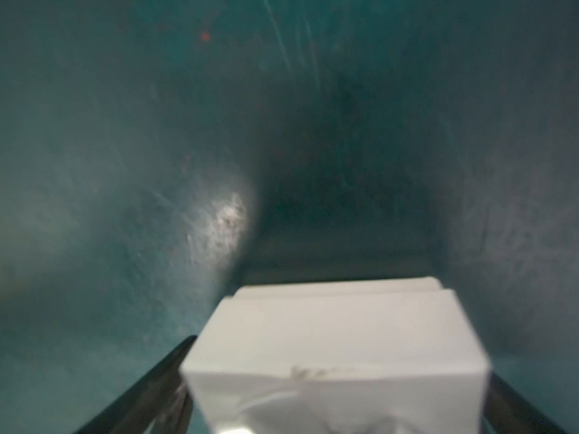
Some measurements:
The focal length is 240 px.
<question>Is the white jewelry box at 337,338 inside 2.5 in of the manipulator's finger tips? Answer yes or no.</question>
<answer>yes</answer>
